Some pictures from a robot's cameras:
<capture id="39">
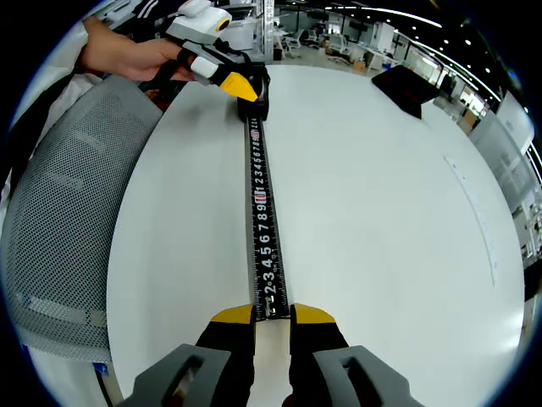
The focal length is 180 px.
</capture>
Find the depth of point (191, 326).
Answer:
117 millimeters
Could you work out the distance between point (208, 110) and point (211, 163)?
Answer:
144 millimeters
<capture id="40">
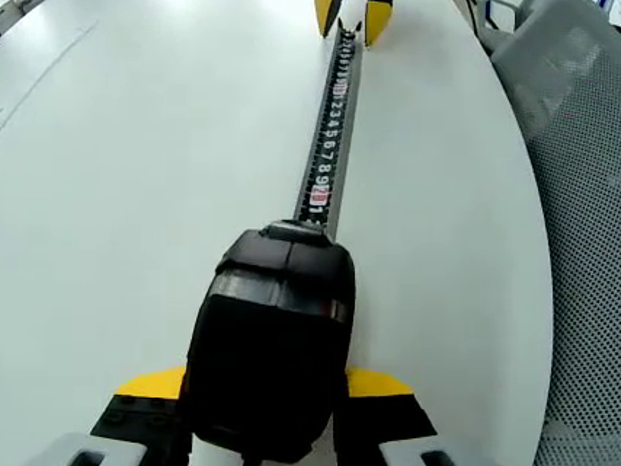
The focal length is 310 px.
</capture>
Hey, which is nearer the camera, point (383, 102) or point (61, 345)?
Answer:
point (61, 345)
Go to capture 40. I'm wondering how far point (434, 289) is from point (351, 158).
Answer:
105 millimeters
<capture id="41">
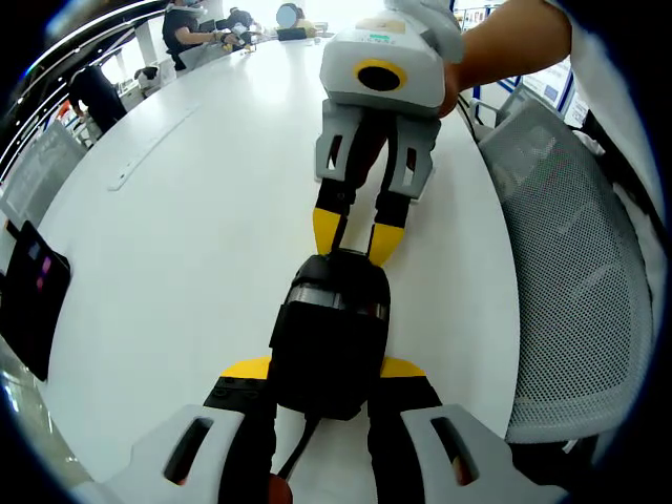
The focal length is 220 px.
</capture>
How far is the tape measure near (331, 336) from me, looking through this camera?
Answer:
73 millimeters
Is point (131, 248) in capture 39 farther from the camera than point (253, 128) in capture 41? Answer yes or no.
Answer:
no
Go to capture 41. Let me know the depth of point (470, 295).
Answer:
177 millimeters
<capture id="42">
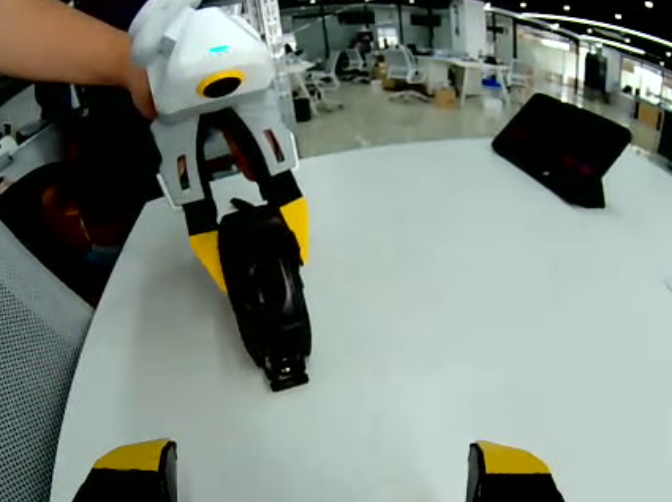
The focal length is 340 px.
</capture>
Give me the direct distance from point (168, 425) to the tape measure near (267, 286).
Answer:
114 millimeters
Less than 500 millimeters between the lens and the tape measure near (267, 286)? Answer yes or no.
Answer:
yes
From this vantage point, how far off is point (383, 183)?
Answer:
422 millimeters
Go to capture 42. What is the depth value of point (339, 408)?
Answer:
182 millimeters
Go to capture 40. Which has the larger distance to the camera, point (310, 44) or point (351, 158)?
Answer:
point (310, 44)
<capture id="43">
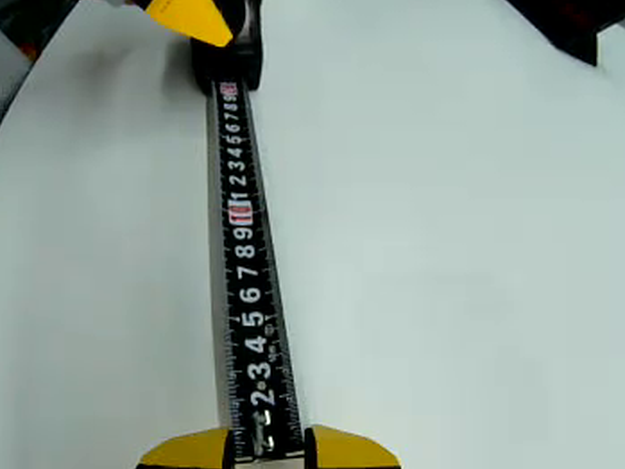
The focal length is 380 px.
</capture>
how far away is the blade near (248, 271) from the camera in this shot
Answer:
150 millimeters
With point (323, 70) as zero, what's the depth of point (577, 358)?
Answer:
-96 millimeters
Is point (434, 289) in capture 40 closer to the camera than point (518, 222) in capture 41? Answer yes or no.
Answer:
yes
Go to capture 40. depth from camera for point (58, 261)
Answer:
164 millimeters
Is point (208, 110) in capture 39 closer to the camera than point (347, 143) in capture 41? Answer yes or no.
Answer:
no
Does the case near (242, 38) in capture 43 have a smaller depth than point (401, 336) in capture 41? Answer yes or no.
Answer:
no
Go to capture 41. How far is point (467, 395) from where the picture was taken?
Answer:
135 millimeters
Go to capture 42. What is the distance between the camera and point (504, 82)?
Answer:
3825 millimeters
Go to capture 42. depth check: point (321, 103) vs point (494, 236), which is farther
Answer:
point (321, 103)
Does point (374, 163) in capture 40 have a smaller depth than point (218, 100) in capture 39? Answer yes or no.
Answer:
yes
